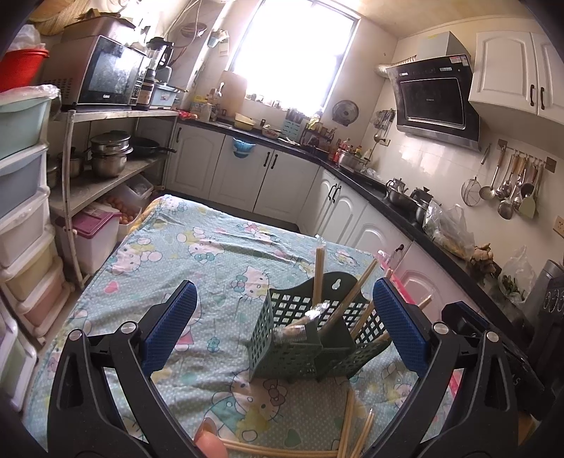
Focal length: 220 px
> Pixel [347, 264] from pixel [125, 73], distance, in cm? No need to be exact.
Looks like 116 cm.
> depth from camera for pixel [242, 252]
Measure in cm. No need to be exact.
It's about 50 cm away.
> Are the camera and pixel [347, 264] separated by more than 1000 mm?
no
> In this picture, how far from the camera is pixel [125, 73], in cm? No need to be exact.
About 57 cm.
